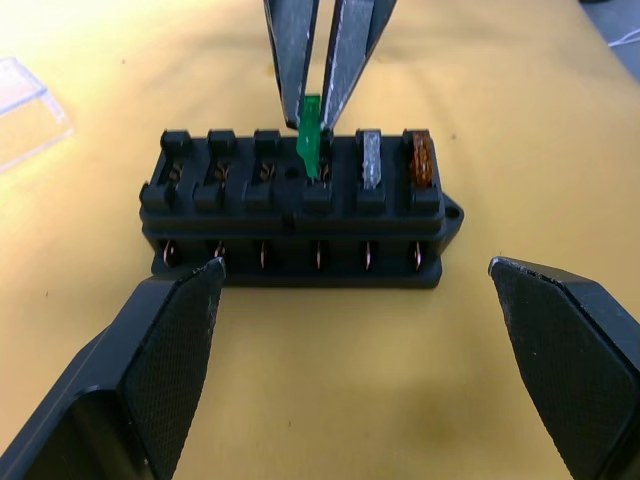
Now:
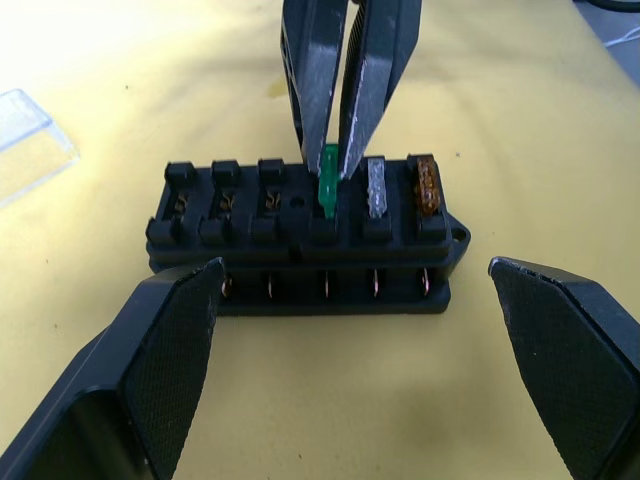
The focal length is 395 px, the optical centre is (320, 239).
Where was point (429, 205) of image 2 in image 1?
[423, 176]
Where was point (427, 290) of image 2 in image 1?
[419, 264]
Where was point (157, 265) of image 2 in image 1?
[150, 231]
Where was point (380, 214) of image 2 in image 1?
[374, 185]
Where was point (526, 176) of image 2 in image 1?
[520, 158]
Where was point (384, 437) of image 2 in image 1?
[373, 405]
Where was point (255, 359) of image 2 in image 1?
[247, 329]
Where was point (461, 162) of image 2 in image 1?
[457, 144]
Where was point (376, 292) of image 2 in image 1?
[368, 265]
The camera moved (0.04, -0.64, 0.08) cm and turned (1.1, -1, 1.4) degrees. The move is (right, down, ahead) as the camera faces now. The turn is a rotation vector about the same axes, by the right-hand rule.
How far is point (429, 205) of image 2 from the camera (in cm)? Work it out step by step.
Same point in image 1: (423, 176)
Lens distortion: small
Corrected for the turn = (423, 176) rotated by (-1.1, 1, -1.4) degrees = (429, 181)
Disparity in y = 181 - 205 = -24 px
Pixels from centre = 181 - 239 = -58 px
Depth = (focal length * move down - pixels from centre * move ahead) / disparity = (395 * (-0.64) - (-58) * 0.08) / (-24) = (-252.8 - (-4.64)) / (-24) = -248.16 / (-24) = 10.3 cm
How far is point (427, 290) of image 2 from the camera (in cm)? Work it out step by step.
Same point in image 1: (419, 264)
Lens distortion: small
Corrected for the turn = (419, 264) rotated by (-1.1, 1, -1.4) degrees = (427, 269)
Disparity in y = 269 - 290 = -21 px
Pixels from centre = 269 - 239 = 30 px
Depth = (focal length * move down - pixels from centre * move ahead) / disparity = (395 * (-0.64) - 30 * 0.08) / (-21) = (-252.8 - 2.4) / (-21) = -255.2 / (-21) = 12.2 cm
